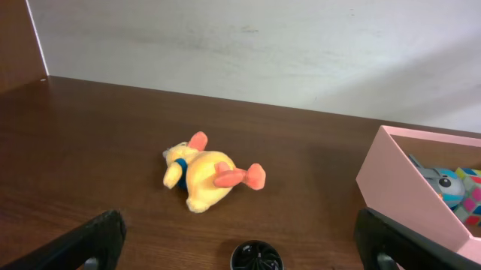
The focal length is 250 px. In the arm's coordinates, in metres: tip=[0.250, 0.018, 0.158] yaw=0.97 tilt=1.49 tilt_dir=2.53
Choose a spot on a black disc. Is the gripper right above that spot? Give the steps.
Black disc: pixel (256, 256)
Going straight down, the gripper lands: below the image
Gap right in the image ≈ 0.033 m
Gap up in the image ≈ 0.082 m
Image right, in the arm's axes = (cos(yaw), sin(yaw)) = (cos(0.97), sin(0.97)) = (0.565, 0.825)
Image up, in the arm's axes = (-sin(yaw), cos(yaw)) = (-0.825, 0.565)
Move = gap right * image right + gap up * image up = 0.033 * (0.565, 0.825) + 0.082 * (-0.825, 0.565) = (-0.049, 0.074) m
Goal = tip + move = (0.250, 0.018) + (-0.049, 0.074) = (0.201, 0.092) m
Length of the move = sqrt((-0.049)^2 + 0.074^2) = 0.089 m
Lined up (within 0.02 m)? 0.089 >= 0.02, so no
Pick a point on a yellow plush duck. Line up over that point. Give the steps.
Yellow plush duck: pixel (203, 171)
Going straight down, the gripper lands: below the image
Gap right in the image ≈ -0.034 m
Gap up in the image ≈ 0.170 m
Image right, in the arm's axes = (cos(yaw), sin(yaw)) = (cos(0.97), sin(0.97)) = (0.565, 0.825)
Image up, in the arm's axes = (-sin(yaw), cos(yaw)) = (-0.825, 0.565)
Move = gap right * image right + gap up * image up = -0.034 * (0.565, 0.825) + 0.170 * (-0.825, 0.565) = (-0.159, 0.068) m
Goal = tip + move = (0.250, 0.018) + (-0.159, 0.068) = (0.091, 0.086) m
Length of the move = sqrt((-0.159)^2 + 0.068^2) = 0.173 m
Lined up before moving (within 0.02 m)? 0.173 >= 0.02, so no
